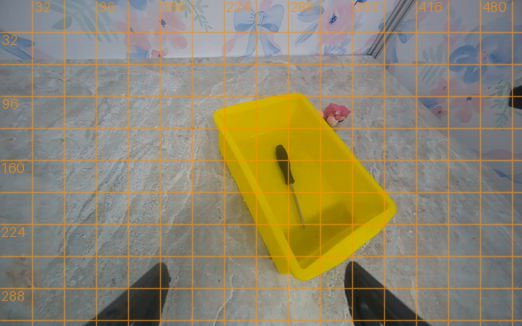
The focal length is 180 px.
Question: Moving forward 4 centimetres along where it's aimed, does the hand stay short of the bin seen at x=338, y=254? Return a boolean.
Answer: True

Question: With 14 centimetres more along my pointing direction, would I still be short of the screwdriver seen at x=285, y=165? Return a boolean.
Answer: True

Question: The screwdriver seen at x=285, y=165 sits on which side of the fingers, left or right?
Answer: Right.

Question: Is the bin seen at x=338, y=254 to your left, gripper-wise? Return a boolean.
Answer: False

